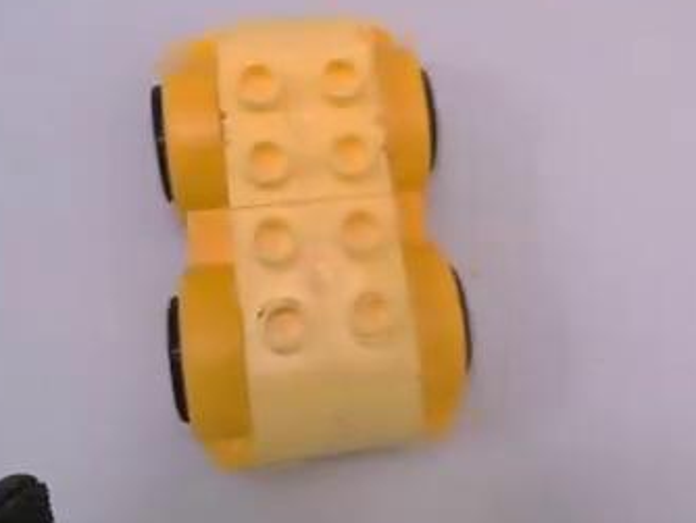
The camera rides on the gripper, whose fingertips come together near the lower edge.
Operator: To get my fingers lined up with the yellow assembly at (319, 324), which way and how far do I move sideways? I need it in cm.
Robot: Left by 2 centimetres.
Operator: How far must the jaws travel forward to reach the level of the yellow assembly? I need it in cm.
Robot: 6 centimetres.
